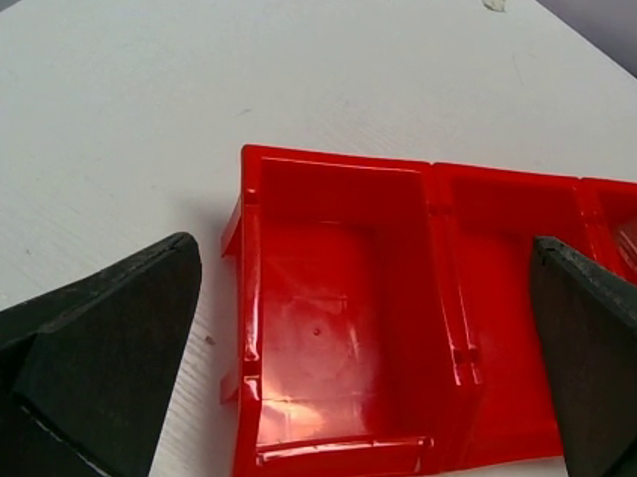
| the glossy red plastic tray located at (335, 312) horizontal side vs hand | left |
| fingertip approach offset of the glossy red plastic tray located at (335, 312) | 10 cm |
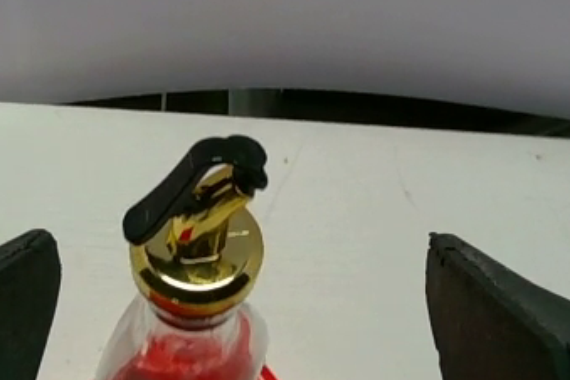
| the gold pourer located at (199, 268) horizontal side vs hand | left |
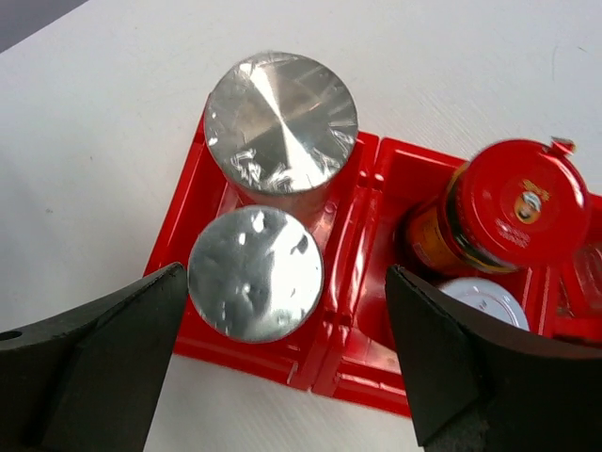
| the red-lidded jar located at (515, 201) horizontal side vs hand | right |
